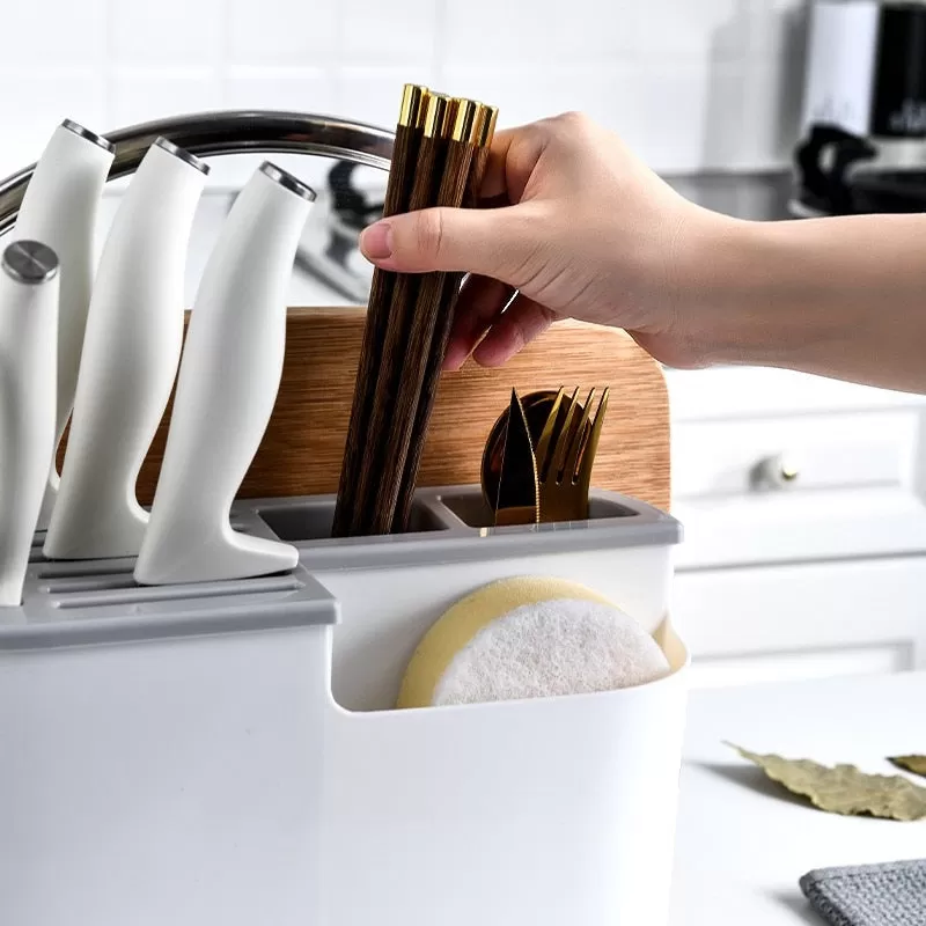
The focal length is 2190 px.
**Depth-wise, which is further back, the scouring sponge or the wooden cutting board? Answer in a sentence.**
As for the scouring sponge and the wooden cutting board, the farther away is the wooden cutting board.

**please estimate depth for the gold fork
Answer in a sentence.**
Judging by eye, the gold fork is 80.8 cm from the camera.

**Where along the depth axis is the divided compartment at 456,568, counting from the camera? Answer in a sentence.**
The distance from the camera to the divided compartment at 456,568 is 75.6 cm.

**Compute the norm of the vector from the wooden cutting board at 457,410 to the gold fork at 568,457. Answer in a sentence.**
The direct distance between the wooden cutting board at 457,410 and the gold fork at 568,457 works out to 6.9 cm.

**Depth reading at the wooden chopstick at 380,306? Answer in a sentence.**
The depth of the wooden chopstick at 380,306 is 77.2 cm.

**Is pixel 516,473 more remote from the camera than pixel 191,747?**
yes

